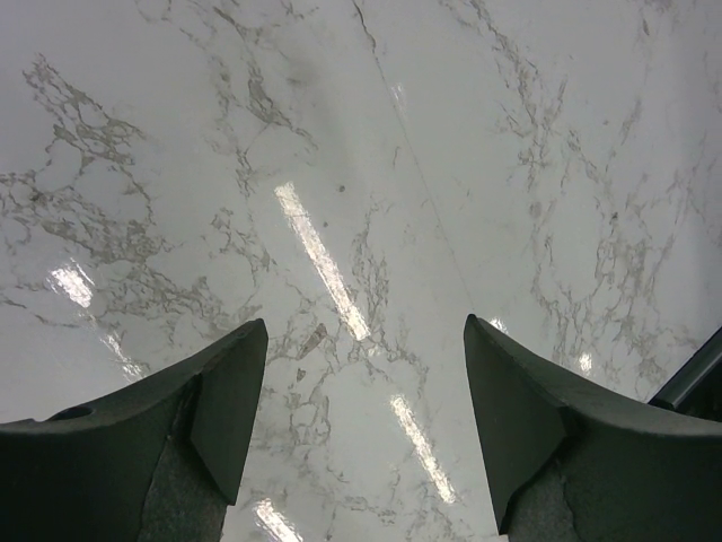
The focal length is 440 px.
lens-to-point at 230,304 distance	24.1 cm
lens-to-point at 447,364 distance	32.4 cm
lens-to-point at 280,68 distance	22.7 cm
